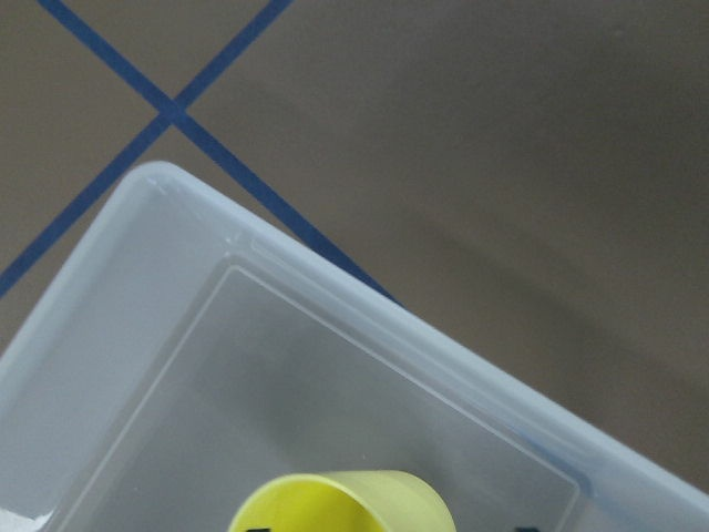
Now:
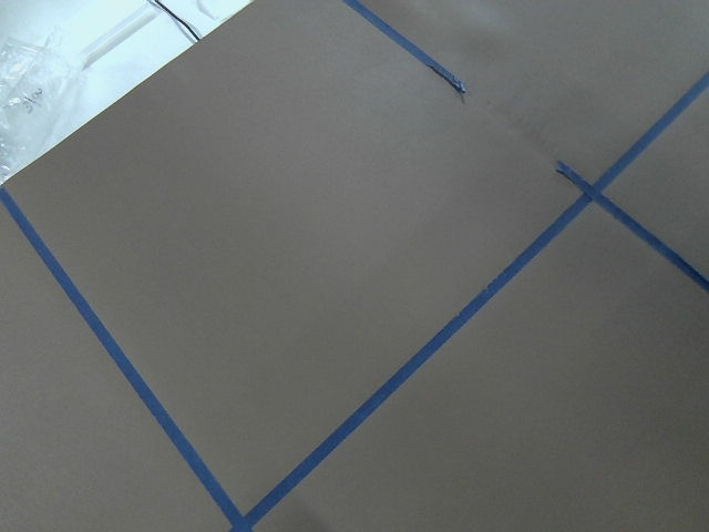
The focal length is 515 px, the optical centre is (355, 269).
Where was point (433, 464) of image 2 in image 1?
[414, 18]
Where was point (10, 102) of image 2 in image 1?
out of view
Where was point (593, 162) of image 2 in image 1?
out of view
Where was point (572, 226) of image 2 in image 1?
out of view
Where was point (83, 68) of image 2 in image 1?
out of view
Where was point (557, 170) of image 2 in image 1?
out of view
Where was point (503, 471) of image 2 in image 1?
[504, 17]
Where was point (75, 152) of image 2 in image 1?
out of view
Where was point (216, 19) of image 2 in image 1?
out of view
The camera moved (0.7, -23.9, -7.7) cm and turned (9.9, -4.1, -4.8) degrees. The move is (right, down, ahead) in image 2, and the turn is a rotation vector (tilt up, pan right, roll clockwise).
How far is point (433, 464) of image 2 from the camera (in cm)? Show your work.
Same point in image 1: (414, 18)
Lens distortion: small
With the camera's turn undone = (414, 18) rotated by (-9.9, 4.1, 4.8) degrees = (463, 125)
Shift in y = 125 − 464 = -339 px
Pixels from centre = 125 − 269 = -144 px
Depth = (focal length × move down − pixels from centre × move ahead) / shift = (515 × (-23.9) − (-144) × (-7.7)) / (-339) = (-12308.5 − 1108.8) / (-339) = -13417.3 / (-339) = 39.6 cm
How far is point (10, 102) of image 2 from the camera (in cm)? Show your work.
Same point in image 1: out of view, so can't triangulate
Depth by eye ≈ 62.1 cm
